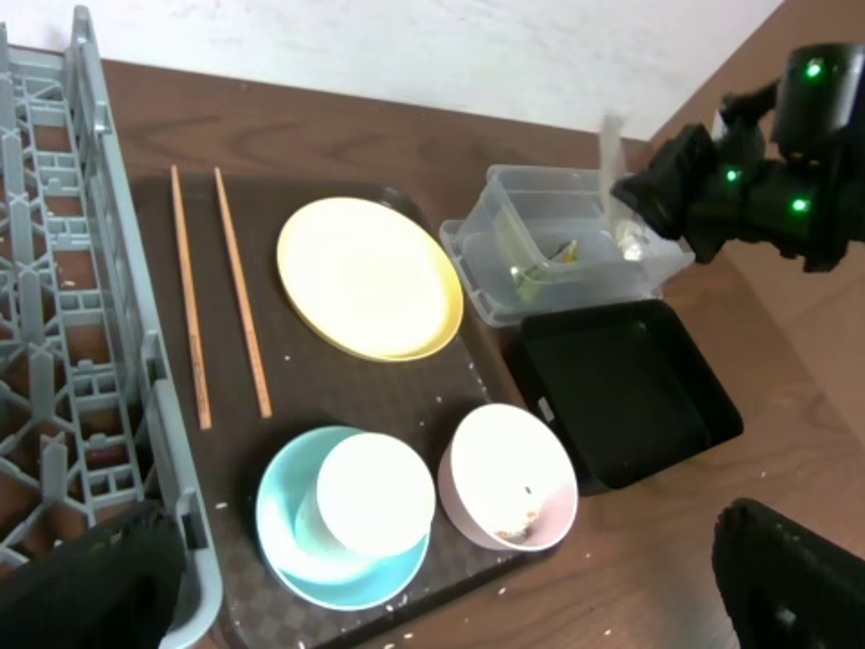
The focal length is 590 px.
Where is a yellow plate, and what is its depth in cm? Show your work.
Pixel: (370, 280)
Edge pixels: (285, 224), (453, 336)
Size in pixels = √((453 − 285)² + (336 − 224)²) = 202 px
True size ≈ 18.5 cm
Depth = focal length × true size ÷ size in pixels = 590 × 18.5 ÷ 202 = 54.0 cm
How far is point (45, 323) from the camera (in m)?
0.381
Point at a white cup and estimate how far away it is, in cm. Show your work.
Pixel: (366, 511)
Edge pixels: (318, 478), (423, 535)
Size in pixels = √((423 − 318)² + (535 − 478)²) = 119 px
True size ≈ 7.2 cm
Depth = focal length × true size ÷ size in pixels = 590 × 7.2 ÷ 119 = 35.7 cm
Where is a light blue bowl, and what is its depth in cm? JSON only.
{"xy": [346, 586], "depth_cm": 39.1}
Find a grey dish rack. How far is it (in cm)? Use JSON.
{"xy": [22, 424], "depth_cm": 35.3}
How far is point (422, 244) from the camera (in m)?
0.602
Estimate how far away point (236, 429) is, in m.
0.422
